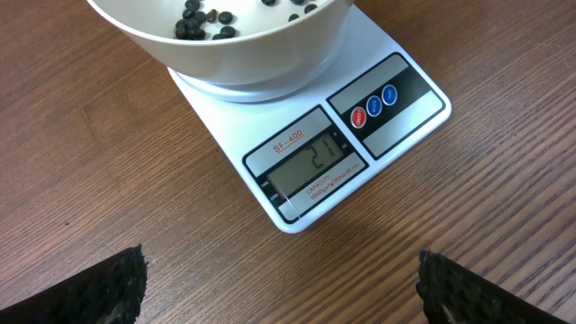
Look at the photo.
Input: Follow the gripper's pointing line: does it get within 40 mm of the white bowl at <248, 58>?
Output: No.
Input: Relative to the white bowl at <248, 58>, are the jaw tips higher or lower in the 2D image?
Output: Lower.
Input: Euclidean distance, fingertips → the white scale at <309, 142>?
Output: Roughly 116 mm.
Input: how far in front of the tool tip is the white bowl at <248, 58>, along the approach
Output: Roughly 81 mm.
